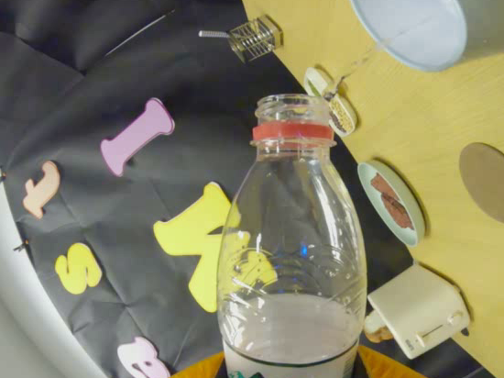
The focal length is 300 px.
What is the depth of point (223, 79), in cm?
78.0
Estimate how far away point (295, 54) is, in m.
0.53
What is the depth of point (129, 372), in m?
1.06
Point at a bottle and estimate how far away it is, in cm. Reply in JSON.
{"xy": [291, 270], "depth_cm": 10.0}
